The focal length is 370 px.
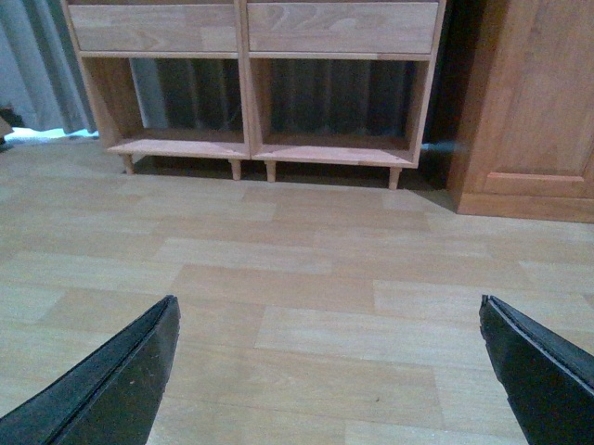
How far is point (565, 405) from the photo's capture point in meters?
0.073

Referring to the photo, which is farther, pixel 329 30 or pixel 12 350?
pixel 329 30

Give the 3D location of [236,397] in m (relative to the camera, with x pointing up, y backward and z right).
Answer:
(-0.299, -0.646, -0.107)

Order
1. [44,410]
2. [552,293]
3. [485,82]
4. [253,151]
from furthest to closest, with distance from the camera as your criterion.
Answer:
[253,151] → [485,82] → [552,293] → [44,410]

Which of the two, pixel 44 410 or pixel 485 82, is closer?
pixel 44 410

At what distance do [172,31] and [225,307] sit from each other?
87.7 centimetres

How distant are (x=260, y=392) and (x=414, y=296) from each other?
0.423m

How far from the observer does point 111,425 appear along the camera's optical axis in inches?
2.80

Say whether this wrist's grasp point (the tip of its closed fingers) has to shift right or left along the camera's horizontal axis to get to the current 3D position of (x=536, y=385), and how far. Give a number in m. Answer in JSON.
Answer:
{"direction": "right", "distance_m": 0.044}

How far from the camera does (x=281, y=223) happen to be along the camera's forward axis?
1116mm

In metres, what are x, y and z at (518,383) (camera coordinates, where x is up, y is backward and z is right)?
(-0.036, -0.085, 0.051)

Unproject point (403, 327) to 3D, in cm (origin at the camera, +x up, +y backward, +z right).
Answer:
(-21.4, -78.3, 22.5)

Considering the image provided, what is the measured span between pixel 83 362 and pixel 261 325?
0.738 m

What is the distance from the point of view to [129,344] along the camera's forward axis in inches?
3.10

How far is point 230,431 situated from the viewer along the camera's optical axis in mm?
596

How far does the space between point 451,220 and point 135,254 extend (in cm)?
92.7

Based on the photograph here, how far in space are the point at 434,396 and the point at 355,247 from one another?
457mm

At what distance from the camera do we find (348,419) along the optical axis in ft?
2.008

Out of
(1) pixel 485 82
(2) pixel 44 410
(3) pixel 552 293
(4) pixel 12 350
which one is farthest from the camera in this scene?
(1) pixel 485 82

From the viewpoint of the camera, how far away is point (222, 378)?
0.679m

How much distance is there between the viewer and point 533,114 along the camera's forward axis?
3.334 ft

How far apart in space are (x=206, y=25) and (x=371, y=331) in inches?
39.30

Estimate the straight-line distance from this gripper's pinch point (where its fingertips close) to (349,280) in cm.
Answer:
82.8

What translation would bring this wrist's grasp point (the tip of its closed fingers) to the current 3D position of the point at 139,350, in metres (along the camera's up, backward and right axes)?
(-0.004, 0.022, -0.041)

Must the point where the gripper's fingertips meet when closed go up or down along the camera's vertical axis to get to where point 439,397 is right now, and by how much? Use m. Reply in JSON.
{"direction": "down", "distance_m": 0.276}

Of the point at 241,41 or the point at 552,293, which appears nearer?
the point at 552,293

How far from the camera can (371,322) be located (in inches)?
31.37
